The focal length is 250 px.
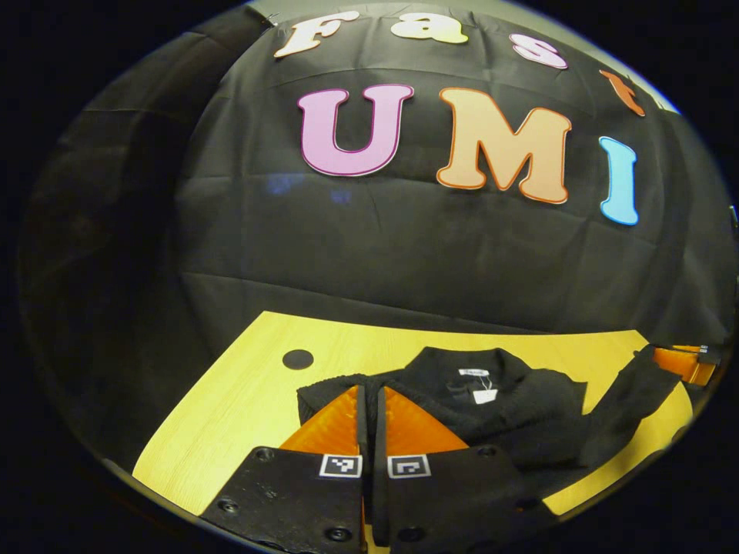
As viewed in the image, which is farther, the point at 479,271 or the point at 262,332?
the point at 479,271

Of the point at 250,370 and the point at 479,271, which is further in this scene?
the point at 479,271

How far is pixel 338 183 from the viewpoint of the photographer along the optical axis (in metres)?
0.561

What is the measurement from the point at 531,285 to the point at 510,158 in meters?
0.356

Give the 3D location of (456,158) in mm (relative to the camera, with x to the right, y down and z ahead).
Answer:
(196, -307, 468)

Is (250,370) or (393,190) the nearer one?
(250,370)

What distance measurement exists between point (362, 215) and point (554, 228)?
475 millimetres

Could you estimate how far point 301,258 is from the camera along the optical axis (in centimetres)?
63.0

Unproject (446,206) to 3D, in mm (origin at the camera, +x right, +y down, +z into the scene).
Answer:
(177, -184, 519)

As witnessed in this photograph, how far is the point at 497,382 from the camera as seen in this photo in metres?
0.296

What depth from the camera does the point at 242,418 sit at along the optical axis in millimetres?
231

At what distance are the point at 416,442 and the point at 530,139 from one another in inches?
25.55

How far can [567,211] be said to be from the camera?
425 millimetres

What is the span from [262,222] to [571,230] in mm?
806

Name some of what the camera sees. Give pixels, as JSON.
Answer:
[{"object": "black buttoned fabric garment", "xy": [499, 408]}]

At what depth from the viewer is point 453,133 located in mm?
445

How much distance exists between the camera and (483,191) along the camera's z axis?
0.486 metres

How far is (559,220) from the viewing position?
0.438 meters
